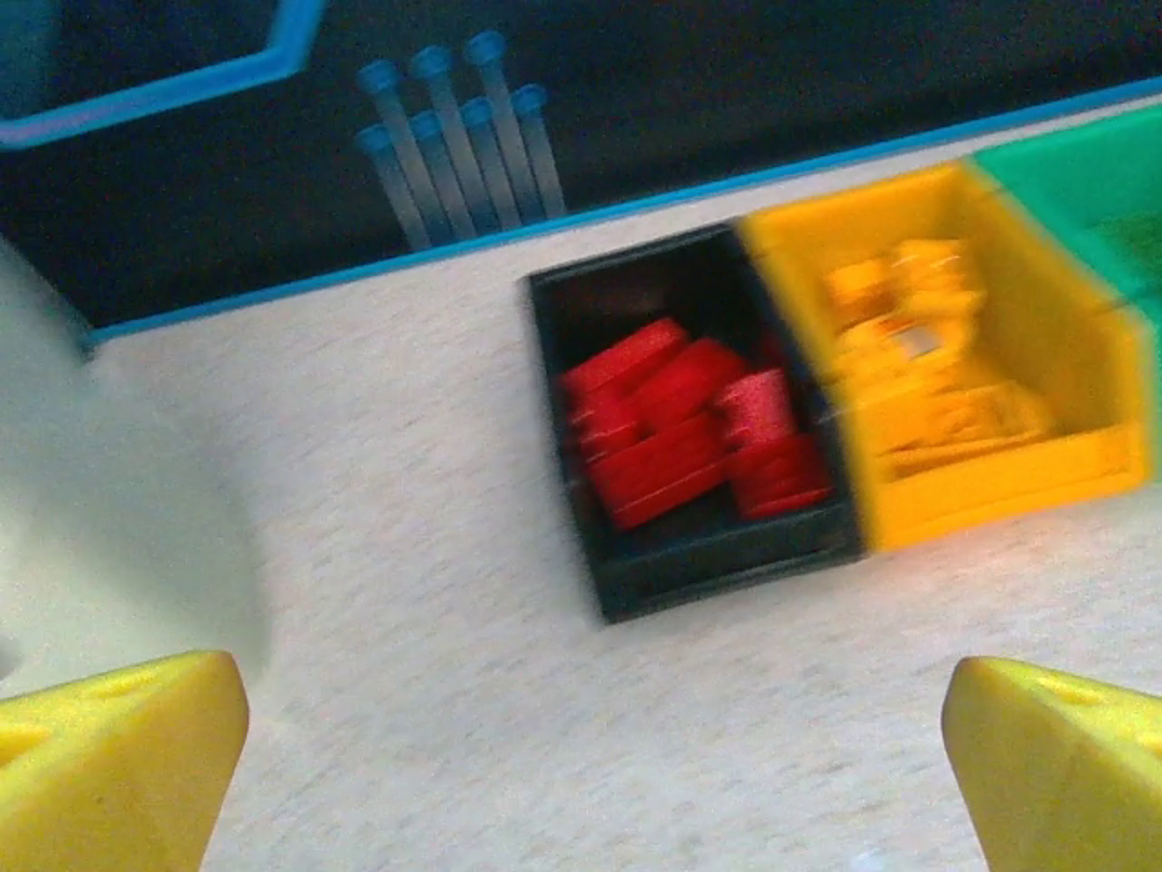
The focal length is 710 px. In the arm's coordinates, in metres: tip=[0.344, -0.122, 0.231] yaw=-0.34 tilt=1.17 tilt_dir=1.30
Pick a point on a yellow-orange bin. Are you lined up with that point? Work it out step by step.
Yellow-orange bin: at (1055, 353)
Where the gripper would land if lowered vertically: below the picture
Offset right in the picture: about 0.190 m
Offset up in the picture: about 0.207 m
Picture right, in the arm's axes = (cos(yaw), sin(yaw)) = (cos(-0.34), sin(-0.34)) = (0.943, -0.333)
Picture up, in the arm's axes = (-sin(yaw), cos(yaw)) = (0.333, 0.943)
Move = offset right * picture right + offset up * picture up = 0.190 * (0.943, -0.333) + 0.207 * (0.333, 0.943) = (0.248, 0.132) m
Target = tip + move = (0.344, -0.122) + (0.248, 0.132) = (0.592, 0.010) m
Length of the move = sqrt(0.248^2 + 0.132^2) = 0.281 m
Lined up (within 0.02 m)? 0.281 >= 0.02, so no
